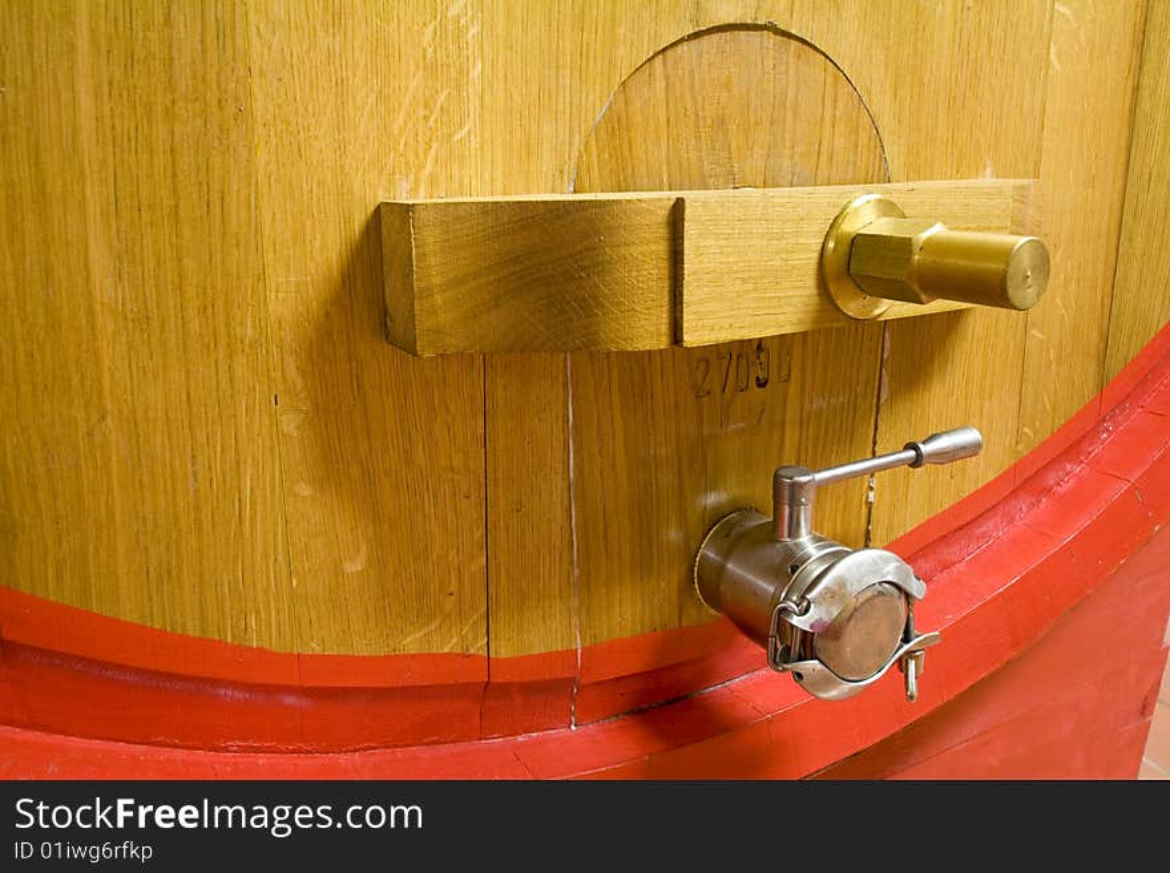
- would the hexagonal brass nut be more than 76mm across
(yes/no)
- No.
- In the real world, how long is the circular metal cap in mm? No need to be exact. Use a full sentence.
- The longest visible dimension of the circular metal cap is 71mm.
- What's your best estimate of how long the wooden block at (642, 265) is in mm? No need to be exact. Use a full sentence.
- The estimated length of the wooden block at (642, 265) is 378mm.
